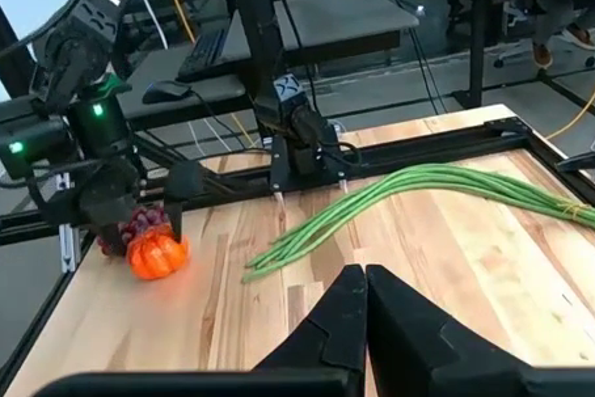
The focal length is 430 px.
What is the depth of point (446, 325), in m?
0.07
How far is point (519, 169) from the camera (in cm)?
64.9
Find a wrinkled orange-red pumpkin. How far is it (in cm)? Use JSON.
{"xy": [156, 254], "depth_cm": 55.1}
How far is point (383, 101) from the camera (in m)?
3.20
